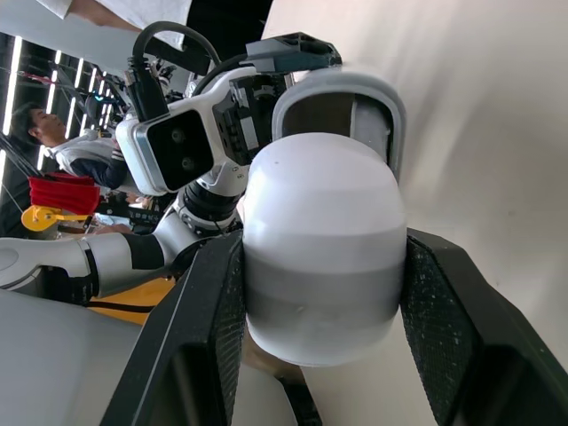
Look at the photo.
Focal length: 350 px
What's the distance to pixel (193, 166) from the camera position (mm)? 198 mm or so.
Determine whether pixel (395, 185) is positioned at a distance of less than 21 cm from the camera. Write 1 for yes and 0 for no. 1
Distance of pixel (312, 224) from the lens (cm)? Maybe 8 cm.
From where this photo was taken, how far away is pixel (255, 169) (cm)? 10 cm or so.
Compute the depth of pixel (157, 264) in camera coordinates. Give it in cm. Pixel (157, 264) sits about 38 cm away.
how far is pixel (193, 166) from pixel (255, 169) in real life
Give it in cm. Around 11 cm, point to point.
